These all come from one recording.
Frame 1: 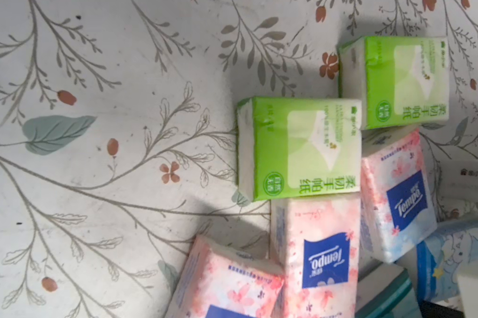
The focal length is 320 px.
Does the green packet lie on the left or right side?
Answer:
right
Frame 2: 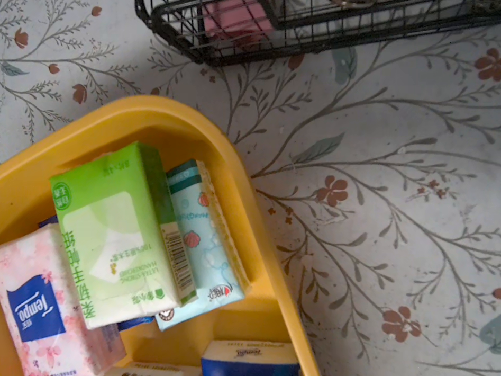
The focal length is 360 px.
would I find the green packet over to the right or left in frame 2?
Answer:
left
